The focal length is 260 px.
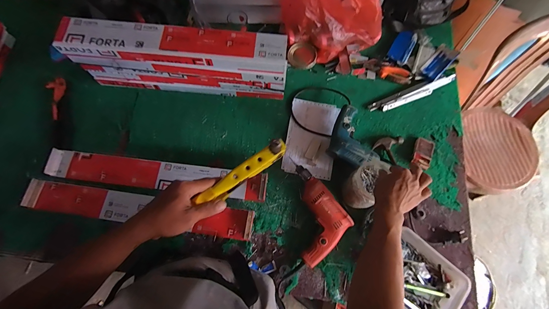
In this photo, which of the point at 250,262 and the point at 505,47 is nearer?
the point at 250,262

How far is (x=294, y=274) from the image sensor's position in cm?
68.2

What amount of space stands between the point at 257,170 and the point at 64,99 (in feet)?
2.299

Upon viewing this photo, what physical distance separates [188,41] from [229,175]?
1.360ft

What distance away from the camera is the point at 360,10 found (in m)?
0.701

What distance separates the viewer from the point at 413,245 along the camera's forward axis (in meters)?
0.705

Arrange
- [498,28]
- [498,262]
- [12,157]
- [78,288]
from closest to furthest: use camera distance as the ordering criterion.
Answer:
[78,288] < [12,157] < [498,28] < [498,262]

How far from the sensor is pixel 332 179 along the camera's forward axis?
0.764 m

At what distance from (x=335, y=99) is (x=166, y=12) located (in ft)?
1.996

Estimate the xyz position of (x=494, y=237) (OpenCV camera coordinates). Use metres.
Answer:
(1.104, 0.418, 1.322)

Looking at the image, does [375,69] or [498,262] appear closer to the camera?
[375,69]

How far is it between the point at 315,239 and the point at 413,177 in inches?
11.65

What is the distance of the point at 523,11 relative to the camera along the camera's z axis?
1.120 m

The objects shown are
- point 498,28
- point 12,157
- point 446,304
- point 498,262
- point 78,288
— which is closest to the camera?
point 78,288

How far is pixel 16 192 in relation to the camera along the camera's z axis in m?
0.703

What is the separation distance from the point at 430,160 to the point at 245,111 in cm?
57.7

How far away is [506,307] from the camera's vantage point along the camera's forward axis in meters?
1.262

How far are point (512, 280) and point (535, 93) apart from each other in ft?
3.013

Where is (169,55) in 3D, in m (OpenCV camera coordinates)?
(-0.264, -0.248, 0.662)

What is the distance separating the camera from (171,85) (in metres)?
0.802

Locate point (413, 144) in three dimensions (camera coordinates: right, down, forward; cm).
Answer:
(42.4, -3.2, 80.1)

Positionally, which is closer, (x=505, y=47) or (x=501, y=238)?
(x=505, y=47)

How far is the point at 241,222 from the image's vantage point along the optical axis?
0.688 m
